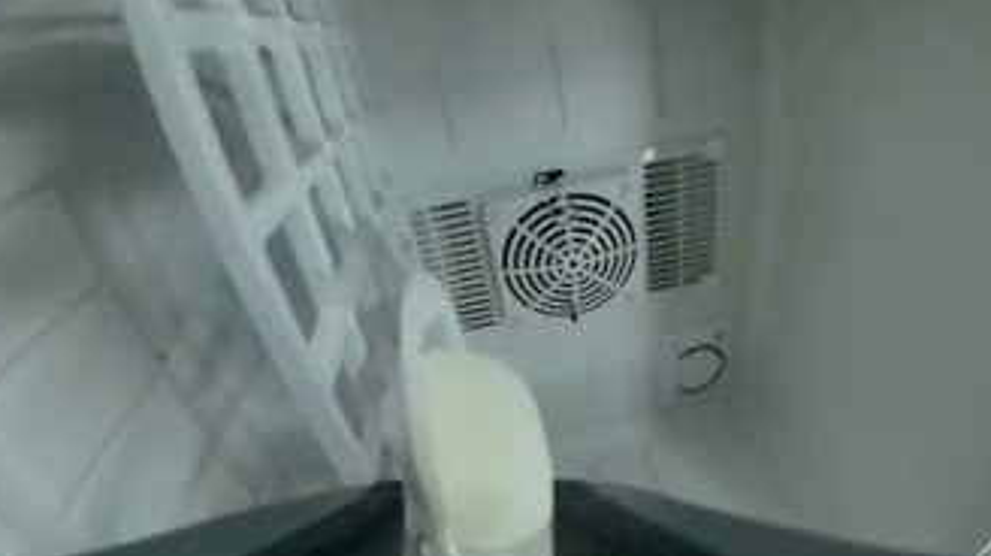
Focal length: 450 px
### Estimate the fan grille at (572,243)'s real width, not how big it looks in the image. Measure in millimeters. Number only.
81

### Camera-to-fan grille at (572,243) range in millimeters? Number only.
254

